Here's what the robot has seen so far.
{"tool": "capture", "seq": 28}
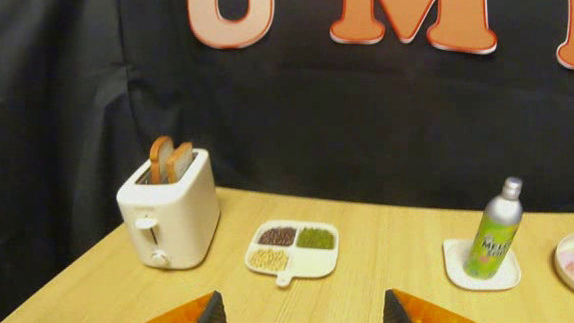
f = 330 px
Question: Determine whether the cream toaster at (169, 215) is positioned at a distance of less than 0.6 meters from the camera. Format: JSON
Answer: {"result": true}

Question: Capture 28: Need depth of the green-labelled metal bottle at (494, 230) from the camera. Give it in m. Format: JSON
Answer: {"result_m": 0.402}

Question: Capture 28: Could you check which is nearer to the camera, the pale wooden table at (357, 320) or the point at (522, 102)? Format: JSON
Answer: {"result": "pale wooden table at (357, 320)"}

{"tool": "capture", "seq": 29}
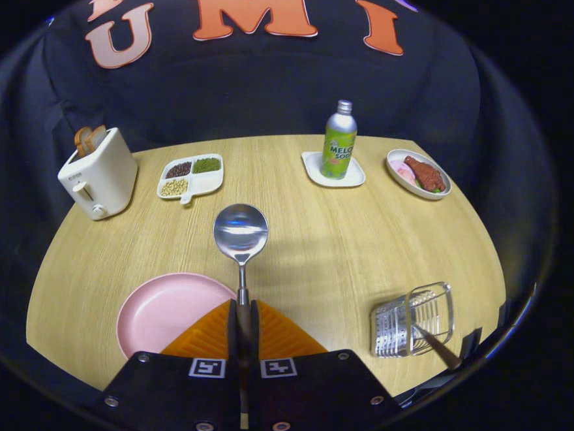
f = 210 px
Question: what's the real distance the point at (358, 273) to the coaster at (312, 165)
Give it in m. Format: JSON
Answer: {"result_m": 0.314}

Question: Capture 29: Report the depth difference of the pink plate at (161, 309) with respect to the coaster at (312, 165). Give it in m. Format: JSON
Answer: {"result_m": -0.266}

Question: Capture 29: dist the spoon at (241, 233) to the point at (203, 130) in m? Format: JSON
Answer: {"result_m": 0.672}

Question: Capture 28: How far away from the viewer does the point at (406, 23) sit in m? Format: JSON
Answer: {"result_m": 0.600}

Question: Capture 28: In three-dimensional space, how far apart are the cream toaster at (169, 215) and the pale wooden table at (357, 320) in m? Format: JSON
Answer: {"result_m": 0.331}

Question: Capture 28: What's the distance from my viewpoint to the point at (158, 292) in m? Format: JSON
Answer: {"result_m": 0.471}

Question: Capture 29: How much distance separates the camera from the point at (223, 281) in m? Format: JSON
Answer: {"result_m": 0.301}

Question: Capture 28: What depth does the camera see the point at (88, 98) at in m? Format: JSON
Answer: {"result_m": 0.826}

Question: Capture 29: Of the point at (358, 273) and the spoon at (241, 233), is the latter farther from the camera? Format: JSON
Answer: {"result": false}

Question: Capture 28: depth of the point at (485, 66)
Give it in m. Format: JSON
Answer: {"result_m": 0.573}

